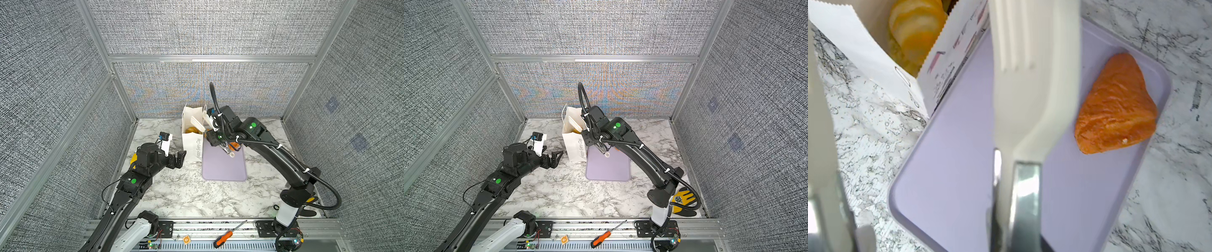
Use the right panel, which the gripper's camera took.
Question: what depth is the lilac tray located at (957, 194) at
Answer: Approximately 400 millimeters.

Question: Out of point (840, 20) and point (891, 101), which one is the farther away?
Answer: Point (891, 101).

Question: Point (891, 101) from the lilac tray located at (957, 194), distance?
Answer: Approximately 156 millimeters.

Question: How far is it from point (840, 20) over to point (1124, 172)?
Answer: Approximately 412 millimeters.

Question: what depth is point (1143, 36) at
Answer: Approximately 485 millimeters.

Question: Which one is more in the foreground, point (1124, 172) or point (854, 202)?
Answer: Point (854, 202).

Question: Taking 270 millimeters as the threshold, is point (1159, 189) beyond it from the camera?
Answer: Yes.

Question: Need depth of point (1155, 166) from the camera.
Answer: Approximately 469 millimeters.

